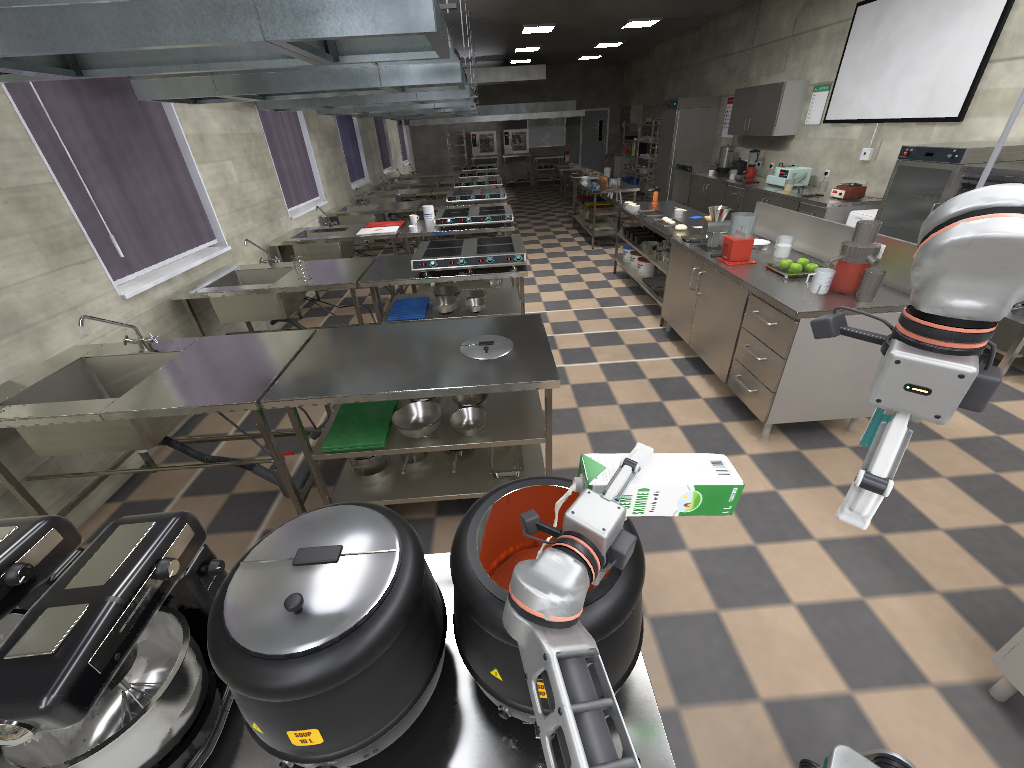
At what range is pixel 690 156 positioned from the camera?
26.212 ft

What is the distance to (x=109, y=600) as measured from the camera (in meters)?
0.59

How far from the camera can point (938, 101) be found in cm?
393.7

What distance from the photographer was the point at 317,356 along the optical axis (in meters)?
1.96

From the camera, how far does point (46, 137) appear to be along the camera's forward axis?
228.8cm

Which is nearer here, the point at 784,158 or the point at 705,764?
the point at 705,764

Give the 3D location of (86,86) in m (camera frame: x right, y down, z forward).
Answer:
(-2.573, -1.799, 2.547)

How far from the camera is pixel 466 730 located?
71.4cm

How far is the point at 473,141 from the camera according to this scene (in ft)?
41.56

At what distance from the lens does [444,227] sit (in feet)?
14.09

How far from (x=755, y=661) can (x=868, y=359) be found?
67.94 inches

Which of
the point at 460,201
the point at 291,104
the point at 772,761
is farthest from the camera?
the point at 460,201

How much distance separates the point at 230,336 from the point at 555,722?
2.45m

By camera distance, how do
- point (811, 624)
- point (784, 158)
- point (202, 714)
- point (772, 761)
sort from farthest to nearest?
point (784, 158), point (811, 624), point (772, 761), point (202, 714)

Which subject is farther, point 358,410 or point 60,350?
point 60,350

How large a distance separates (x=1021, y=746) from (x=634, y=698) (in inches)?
62.41

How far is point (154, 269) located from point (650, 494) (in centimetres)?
372.1

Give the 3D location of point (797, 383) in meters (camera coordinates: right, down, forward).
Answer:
(1.592, -0.003, 2.349)

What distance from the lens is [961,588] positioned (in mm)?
1740

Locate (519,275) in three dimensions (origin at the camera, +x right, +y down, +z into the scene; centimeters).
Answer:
(5.3, -76.2, 295.9)

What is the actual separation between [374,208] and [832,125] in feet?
19.80

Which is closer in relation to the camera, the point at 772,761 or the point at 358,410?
the point at 772,761

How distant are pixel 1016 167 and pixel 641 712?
4455 mm
